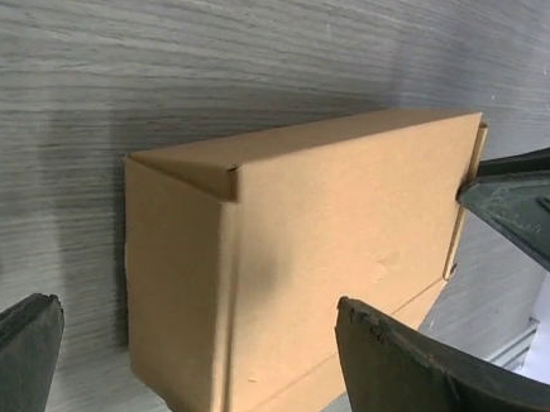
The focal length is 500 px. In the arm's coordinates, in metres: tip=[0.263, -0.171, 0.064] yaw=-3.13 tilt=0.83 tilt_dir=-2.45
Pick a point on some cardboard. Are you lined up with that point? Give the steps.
Cardboard: at (253, 229)
Going straight down, the gripper lands at: (166, 287)
Gap right in the image ≈ 0.016 m
Gap up in the image ≈ 0.023 m
Image right, in the arm's axes = (cos(yaw), sin(yaw)) = (cos(-3.13), sin(-3.13)) = (-1.000, -0.012)
Image up, in the arm's axes = (-sin(yaw), cos(yaw)) = (0.012, -1.000)
Move = gap right × image right + gap up × image up = 0.016 × (-1.000, -0.012) + 0.023 × (0.012, -1.000) = (-0.016, -0.023) m
Goal = tip + move = (0.263, -0.171) + (-0.016, -0.023) = (0.247, -0.194) m
Length of the move = √((-0.016)² + (-0.023)²) = 0.028 m
Lined up (within 0.02 m)? 0.028 ≥ 0.02, so no
